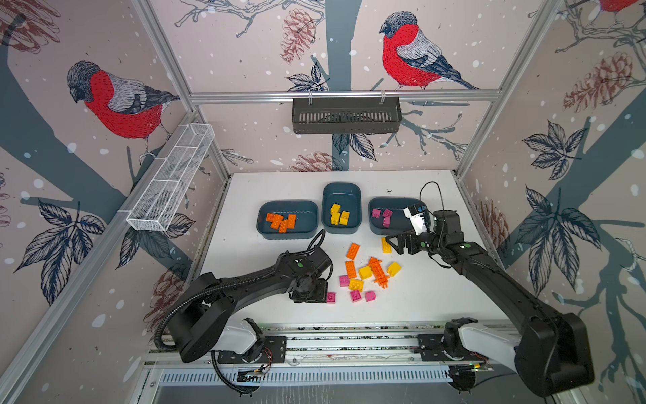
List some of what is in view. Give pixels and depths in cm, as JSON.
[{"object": "pink lego", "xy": [387, 213], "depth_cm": 106.5}, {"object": "yellow lego upright", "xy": [345, 215], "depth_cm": 105.4}, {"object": "pink lego", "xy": [370, 295], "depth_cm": 84.0}, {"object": "yellow lego", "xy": [354, 284], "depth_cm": 87.2}, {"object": "yellow square lego", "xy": [393, 269], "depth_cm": 89.7}, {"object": "white wire mesh shelf", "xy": [170, 173], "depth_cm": 81.2}]
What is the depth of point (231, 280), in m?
0.484
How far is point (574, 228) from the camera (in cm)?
67.1
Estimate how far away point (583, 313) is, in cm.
65.1
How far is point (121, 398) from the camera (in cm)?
67.2
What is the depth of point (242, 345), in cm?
60.0
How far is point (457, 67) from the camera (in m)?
0.910
